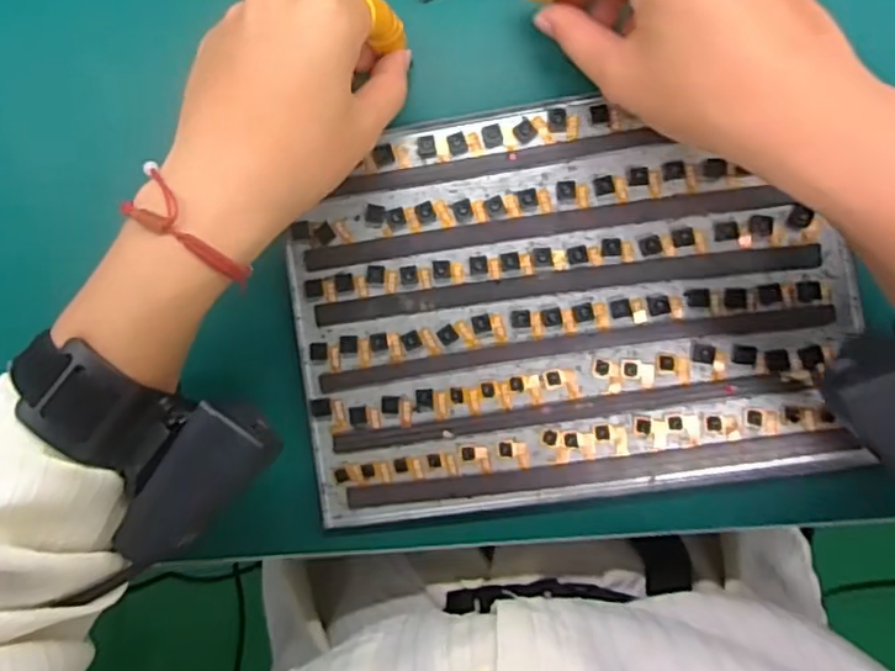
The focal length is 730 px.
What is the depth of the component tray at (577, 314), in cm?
33.6
